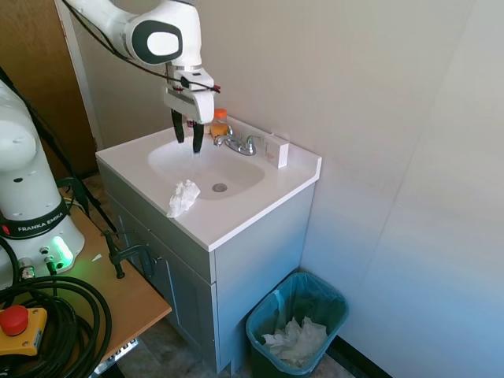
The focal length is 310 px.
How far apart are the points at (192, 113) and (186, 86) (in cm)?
6.8
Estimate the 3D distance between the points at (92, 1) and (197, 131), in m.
0.34
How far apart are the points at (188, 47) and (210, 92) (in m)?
0.11
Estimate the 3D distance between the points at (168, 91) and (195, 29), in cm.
18.7
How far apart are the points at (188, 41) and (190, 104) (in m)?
0.14
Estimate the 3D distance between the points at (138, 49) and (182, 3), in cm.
14.2
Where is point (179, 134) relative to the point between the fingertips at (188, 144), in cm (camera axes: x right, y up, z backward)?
-3.0, 3.1, -1.2
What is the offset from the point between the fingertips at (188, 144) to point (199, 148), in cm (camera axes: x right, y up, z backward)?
3.6, -1.5, 2.9
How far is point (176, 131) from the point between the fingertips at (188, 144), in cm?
5.1
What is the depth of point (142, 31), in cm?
62.7
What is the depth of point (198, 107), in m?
0.73
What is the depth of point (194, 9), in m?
0.69
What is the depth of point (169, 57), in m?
0.68
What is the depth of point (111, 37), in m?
0.69
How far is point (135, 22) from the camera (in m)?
0.64
